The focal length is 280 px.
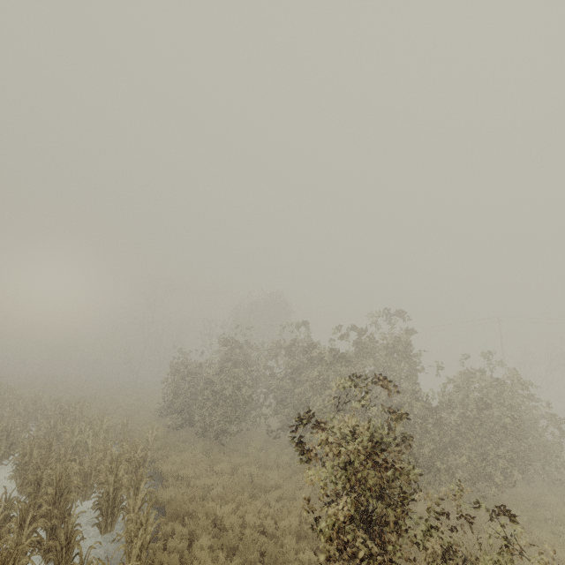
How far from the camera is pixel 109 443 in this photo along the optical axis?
10555 mm

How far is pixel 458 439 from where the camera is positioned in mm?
11547

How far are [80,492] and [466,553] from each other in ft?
36.4

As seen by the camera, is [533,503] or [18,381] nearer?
[533,503]

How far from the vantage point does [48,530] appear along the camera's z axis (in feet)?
21.3

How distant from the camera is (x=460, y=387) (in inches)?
503

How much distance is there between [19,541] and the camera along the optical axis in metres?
6.00

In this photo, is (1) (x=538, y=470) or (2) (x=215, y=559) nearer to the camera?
(2) (x=215, y=559)

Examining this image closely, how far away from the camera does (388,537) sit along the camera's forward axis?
453cm

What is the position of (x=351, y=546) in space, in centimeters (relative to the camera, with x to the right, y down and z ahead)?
(105, 398, 426)

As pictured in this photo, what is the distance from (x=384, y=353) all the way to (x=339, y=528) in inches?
378

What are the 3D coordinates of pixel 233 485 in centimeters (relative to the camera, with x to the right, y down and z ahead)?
(-172, 712, 993)

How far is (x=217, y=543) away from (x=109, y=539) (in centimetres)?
325

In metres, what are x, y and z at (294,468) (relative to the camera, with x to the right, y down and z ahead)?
(0.52, 8.08, 12.29)

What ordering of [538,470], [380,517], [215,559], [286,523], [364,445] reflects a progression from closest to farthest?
1. [364,445]
2. [380,517]
3. [215,559]
4. [286,523]
5. [538,470]

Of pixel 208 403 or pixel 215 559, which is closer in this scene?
pixel 215 559

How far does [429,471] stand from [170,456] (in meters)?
11.0

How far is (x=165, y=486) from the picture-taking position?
10.5 meters

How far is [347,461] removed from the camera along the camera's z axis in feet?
15.7

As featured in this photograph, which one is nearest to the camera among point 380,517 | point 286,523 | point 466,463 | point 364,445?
point 364,445
